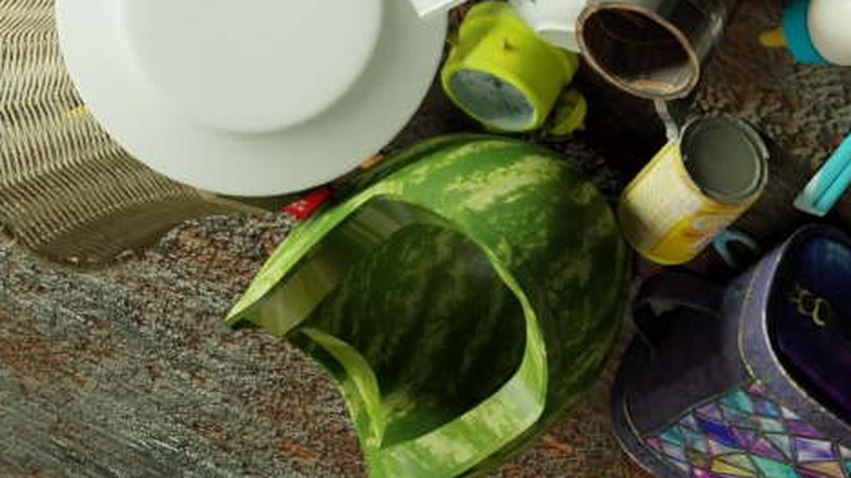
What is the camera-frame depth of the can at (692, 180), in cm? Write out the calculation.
Edge pixels: (632, 248), (754, 127)
Actual size across the line of sight: about 11.4 cm
Apparent size = sqrt((754 - 632)^2 + (248 - 127)^2) = 172 px
Focal length: about 1670 px
Depth = focal length * actual size / apparent size = 1670 * 11.4 / 172 = 110.7 cm
